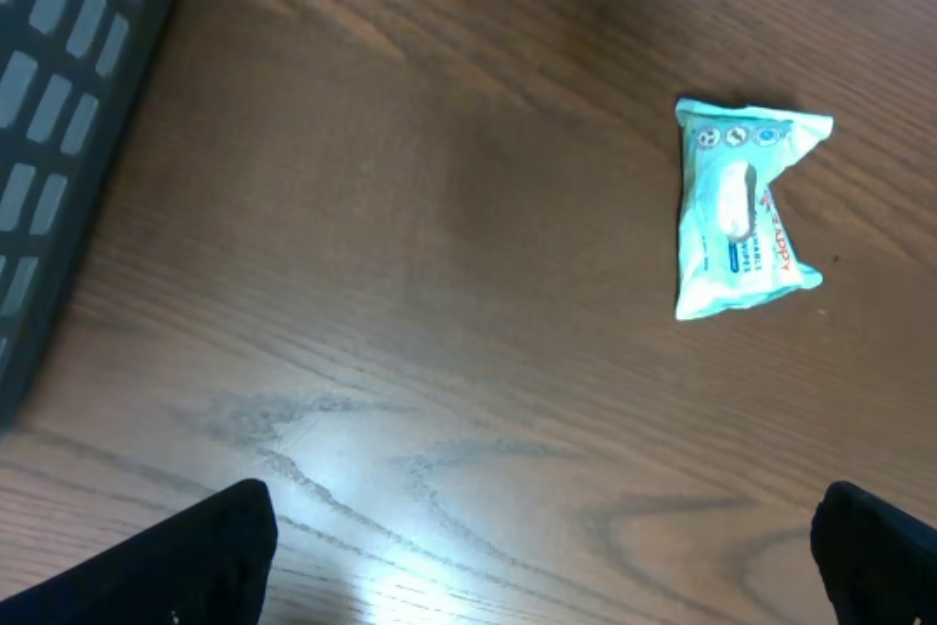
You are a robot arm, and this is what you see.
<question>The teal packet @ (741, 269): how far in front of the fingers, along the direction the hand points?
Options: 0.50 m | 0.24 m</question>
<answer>0.24 m</answer>
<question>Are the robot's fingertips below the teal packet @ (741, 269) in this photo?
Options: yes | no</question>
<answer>yes</answer>
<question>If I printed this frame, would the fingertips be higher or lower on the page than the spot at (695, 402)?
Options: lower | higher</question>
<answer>lower</answer>
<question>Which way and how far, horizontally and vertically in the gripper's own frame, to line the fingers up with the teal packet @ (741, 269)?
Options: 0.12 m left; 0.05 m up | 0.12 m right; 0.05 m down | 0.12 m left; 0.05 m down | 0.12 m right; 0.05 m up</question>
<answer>0.12 m right; 0.05 m down</answer>
